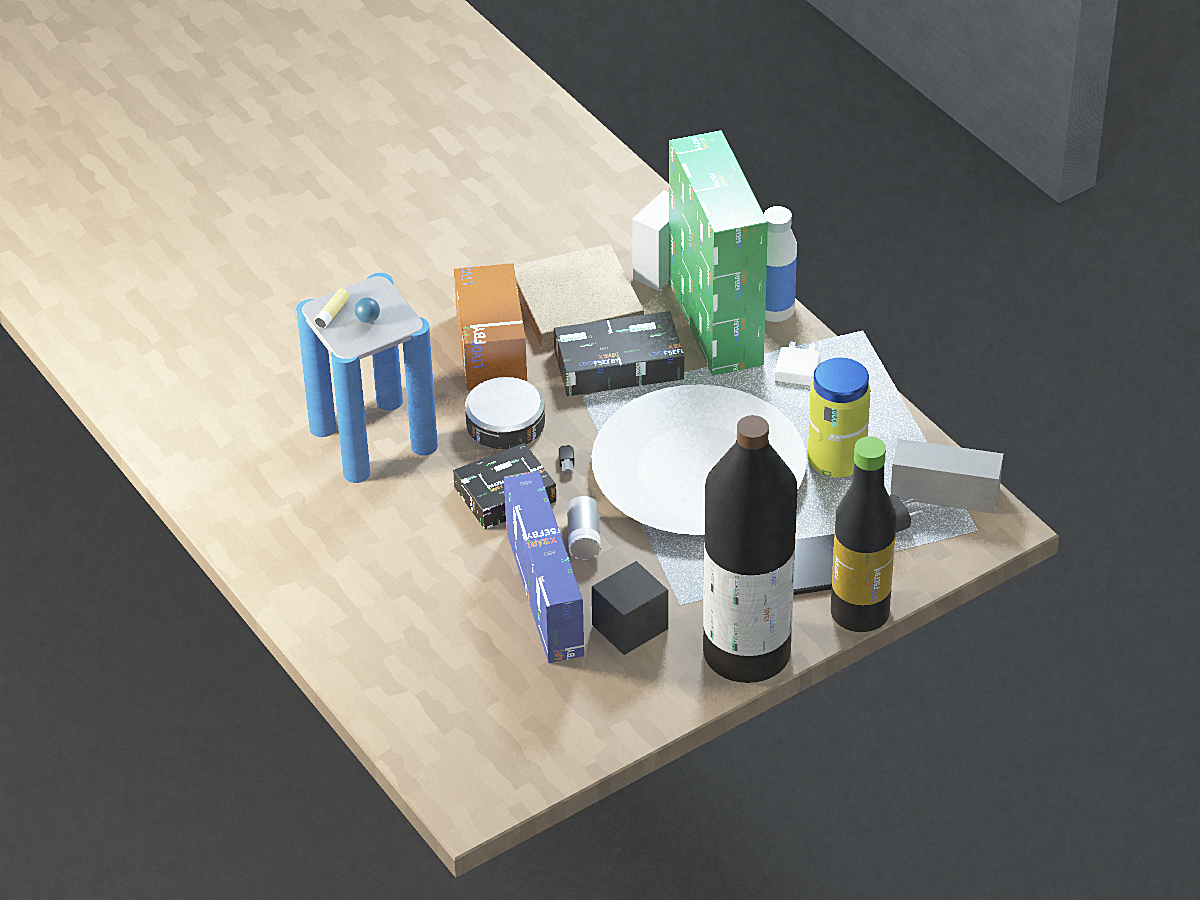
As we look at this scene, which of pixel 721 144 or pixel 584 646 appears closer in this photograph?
pixel 584 646

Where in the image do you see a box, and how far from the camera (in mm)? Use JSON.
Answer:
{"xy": [574, 291], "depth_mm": 3492}

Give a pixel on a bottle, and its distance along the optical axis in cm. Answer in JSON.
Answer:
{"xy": [780, 265], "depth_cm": 342.9}

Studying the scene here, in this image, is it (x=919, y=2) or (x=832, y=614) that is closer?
(x=832, y=614)

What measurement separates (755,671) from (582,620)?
0.178 m

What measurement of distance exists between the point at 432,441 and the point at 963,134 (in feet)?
6.600

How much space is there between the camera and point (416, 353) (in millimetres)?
3239

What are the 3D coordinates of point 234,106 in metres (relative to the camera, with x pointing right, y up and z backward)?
(-0.442, 0.415, -3.779)

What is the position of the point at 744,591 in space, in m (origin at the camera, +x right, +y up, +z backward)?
(0.139, -0.136, -3.011)

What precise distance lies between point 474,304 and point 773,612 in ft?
1.883

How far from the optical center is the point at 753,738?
4.200 metres

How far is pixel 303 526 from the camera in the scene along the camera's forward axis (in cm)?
326.8

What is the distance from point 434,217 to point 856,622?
2.609 ft

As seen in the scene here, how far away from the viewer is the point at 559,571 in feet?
10.172

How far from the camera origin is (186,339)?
3480mm

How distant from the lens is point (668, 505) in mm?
3276

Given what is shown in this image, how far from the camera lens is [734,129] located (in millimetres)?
5137

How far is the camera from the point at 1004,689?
4.255 metres
